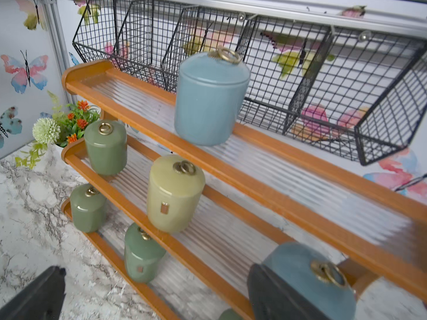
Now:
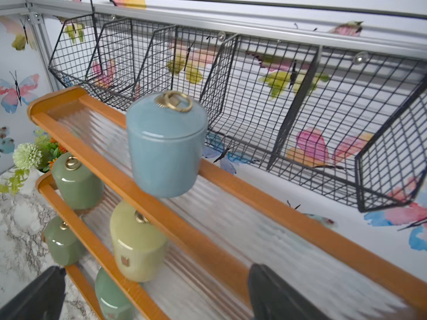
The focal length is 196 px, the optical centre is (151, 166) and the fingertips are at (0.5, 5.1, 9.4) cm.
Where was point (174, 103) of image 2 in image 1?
[227, 56]
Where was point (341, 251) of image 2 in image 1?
[358, 186]
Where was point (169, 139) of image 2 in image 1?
[223, 85]
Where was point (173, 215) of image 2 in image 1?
[215, 159]
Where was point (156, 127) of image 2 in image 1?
[210, 75]
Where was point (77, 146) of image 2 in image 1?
[117, 108]
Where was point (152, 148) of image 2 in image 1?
[207, 93]
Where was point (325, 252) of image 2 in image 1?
[345, 189]
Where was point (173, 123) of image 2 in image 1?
[225, 72]
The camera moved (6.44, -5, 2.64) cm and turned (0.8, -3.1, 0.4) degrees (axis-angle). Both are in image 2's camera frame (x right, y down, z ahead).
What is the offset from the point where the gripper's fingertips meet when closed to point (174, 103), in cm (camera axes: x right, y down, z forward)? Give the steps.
Same point in image 1: (227, 56)
Lens distortion: small
With the camera's turn undone = (227, 56) rotated by (-0.8, 3.1, -0.4) degrees = (238, 57)
Parallax in x = 238 - 174 = 64 px
Pixels from centre = 238 - 151 = 87 px
Depth = (focal length × move right - pixels from centre × move ahead) / parallax = (196 × 6.44 - 87 × 2.64) / 64 = (1262.24 - 229.68) / 64 = 1032.56 / 64 = 16.1 cm
Right of the camera ≈ 1.8 cm
Down from the camera ≈ -4.8 cm
Offset = (right, down, depth) - fingertips = (1.8, -4.8, 16.1) - (0.5, 5.1, 9.4) = (1.3, -9.9, 6.7) cm
Would closing now pinch that exact spot? no
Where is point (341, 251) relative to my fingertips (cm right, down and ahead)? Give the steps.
Same point in image 1: (358, 186)
Lens distortion: small
With the camera's turn undone = (358, 186) rotated by (-0.8, 3.1, -0.4) degrees = (382, 189)
Parallax in y = 189 - 251 = -62 px
Pixels from centre = 189 - 166 = 23 px
Depth = (focal length × move down - pixels from centre × move ahead) / parallax = (196 × (-5) - 23 × 2.64) / (-62) = (-980 - 60.72) / (-62) = -1040.72 / (-62) = 16.8 cm
Right of the camera ≈ 16.3 cm
Down from the camera ≈ 6.8 cm
Offset = (right, down, depth) - fingertips = (16.3, 6.8, 16.8) - (0.5, 5.1, 9.4) = (15.8, 1.7, 7.4) cm
Would closing now pinch that exact spot? no
